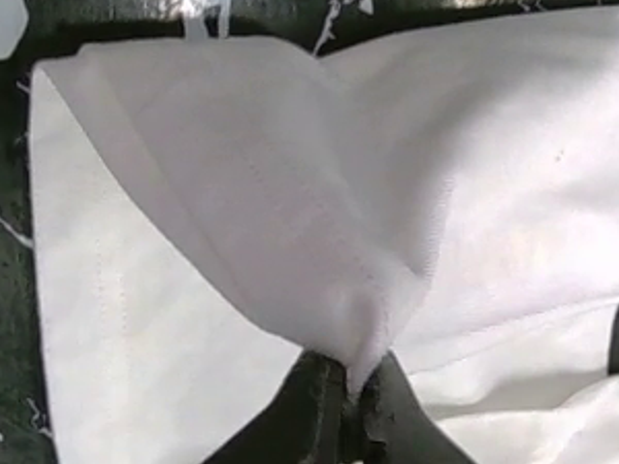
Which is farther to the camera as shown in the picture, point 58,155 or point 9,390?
point 9,390

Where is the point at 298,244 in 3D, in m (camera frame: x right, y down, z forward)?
(-0.002, 0.002, 0.144)

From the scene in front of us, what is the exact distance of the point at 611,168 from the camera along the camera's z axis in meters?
0.238

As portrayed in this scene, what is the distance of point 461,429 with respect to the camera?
265 mm

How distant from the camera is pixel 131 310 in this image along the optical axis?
8.27 inches

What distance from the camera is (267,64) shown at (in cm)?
18.4

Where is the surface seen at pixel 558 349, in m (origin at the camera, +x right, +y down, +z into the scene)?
(0.088, 0.042, 0.278)

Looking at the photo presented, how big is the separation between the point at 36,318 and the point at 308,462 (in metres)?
0.137

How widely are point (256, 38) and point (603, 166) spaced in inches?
4.41

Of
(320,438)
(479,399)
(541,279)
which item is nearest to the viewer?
(320,438)

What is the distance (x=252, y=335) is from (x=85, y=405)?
0.157 feet

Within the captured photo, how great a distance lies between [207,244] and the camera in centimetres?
15.2

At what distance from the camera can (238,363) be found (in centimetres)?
22.7

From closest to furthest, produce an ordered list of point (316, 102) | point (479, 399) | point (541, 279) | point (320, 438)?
point (320, 438) < point (316, 102) < point (541, 279) < point (479, 399)

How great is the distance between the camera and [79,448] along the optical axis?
0.722 ft

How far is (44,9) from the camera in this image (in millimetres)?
180

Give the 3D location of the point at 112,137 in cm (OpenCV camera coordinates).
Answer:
(-4.1, -2.0, 17.3)

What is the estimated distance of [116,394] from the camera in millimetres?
218

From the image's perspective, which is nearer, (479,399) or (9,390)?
(9,390)

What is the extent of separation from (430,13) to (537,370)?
0.435 ft

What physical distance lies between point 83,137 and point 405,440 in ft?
0.409
